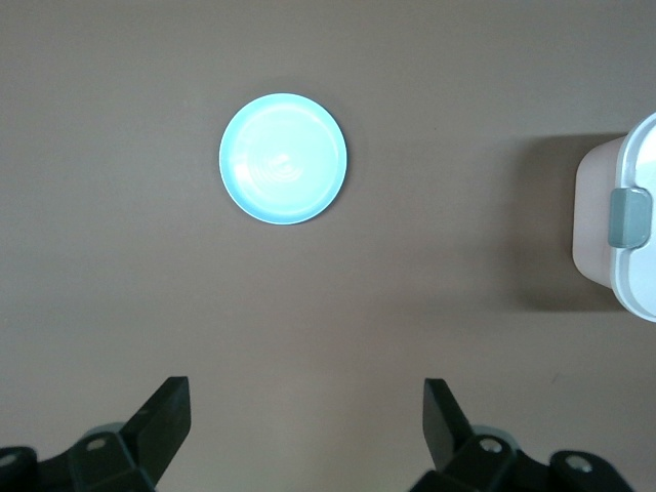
The breadth of the light blue plate at x=283, y=148 is about 7.2 inches.
The estimated depth of the light blue plate at x=283, y=148 from the camera is 22.8 inches.
